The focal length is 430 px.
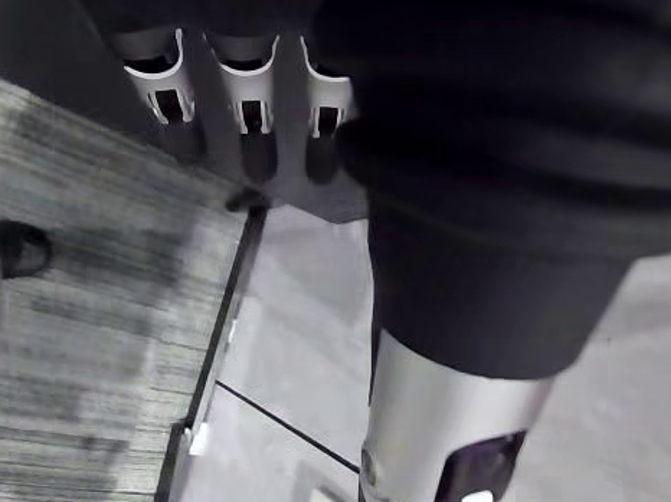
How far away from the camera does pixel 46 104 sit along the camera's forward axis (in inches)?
21.20

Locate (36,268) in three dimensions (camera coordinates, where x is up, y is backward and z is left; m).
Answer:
(-0.020, -0.522, 0.354)

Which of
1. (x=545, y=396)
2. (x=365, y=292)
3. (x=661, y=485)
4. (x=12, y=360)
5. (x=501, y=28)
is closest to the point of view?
(x=501, y=28)

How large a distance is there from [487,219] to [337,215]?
0.39 m

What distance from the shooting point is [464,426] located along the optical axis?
6.3cm

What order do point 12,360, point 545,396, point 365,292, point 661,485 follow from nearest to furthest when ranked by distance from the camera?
1. point 545,396
2. point 661,485
3. point 365,292
4. point 12,360

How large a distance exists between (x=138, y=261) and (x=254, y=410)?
0.872 feet

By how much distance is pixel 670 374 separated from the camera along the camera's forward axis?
0.18 m

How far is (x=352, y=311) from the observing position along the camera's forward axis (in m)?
0.39

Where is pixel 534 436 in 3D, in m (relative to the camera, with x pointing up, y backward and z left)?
(-0.095, -0.224, -0.102)

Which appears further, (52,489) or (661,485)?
(52,489)

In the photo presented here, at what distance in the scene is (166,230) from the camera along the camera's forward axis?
0.62m

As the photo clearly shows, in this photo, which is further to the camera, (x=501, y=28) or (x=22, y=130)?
(x=22, y=130)

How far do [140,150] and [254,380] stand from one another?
13.78 inches

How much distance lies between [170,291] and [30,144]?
24.8 cm

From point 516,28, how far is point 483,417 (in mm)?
50

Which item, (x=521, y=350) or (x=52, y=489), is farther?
(x=52, y=489)

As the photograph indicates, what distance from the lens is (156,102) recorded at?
13.6 centimetres

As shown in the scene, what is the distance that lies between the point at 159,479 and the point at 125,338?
0.651 feet

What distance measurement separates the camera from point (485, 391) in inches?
2.35

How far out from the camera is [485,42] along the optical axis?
4.3cm

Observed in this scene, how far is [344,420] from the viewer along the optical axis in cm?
35.3

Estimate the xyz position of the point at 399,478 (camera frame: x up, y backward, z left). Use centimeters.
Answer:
(-3.8, -7.4, -1.1)
